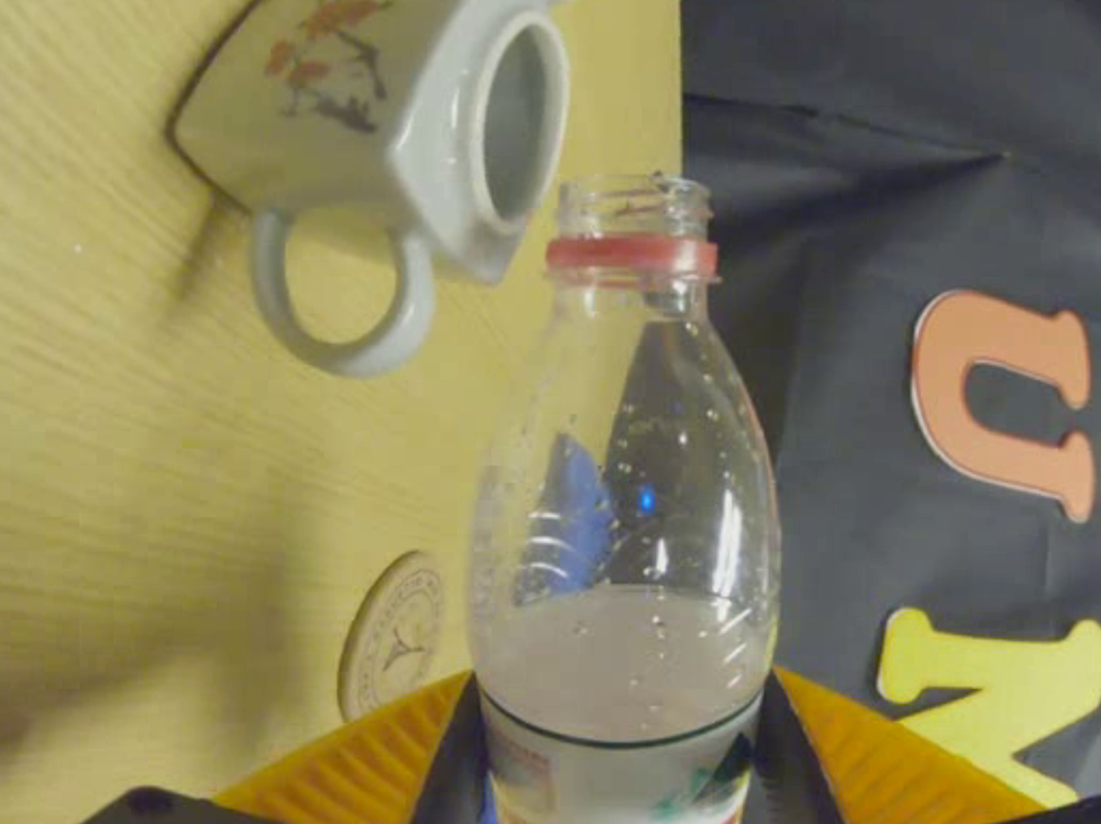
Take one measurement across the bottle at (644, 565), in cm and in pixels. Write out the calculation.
Physical span ~ 5.4 cm
Edges: (471, 565), (777, 565)
Span in the image = 777 - 471 = 306 px
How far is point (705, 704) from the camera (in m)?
0.11
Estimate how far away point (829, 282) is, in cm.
79.5
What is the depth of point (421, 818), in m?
0.08
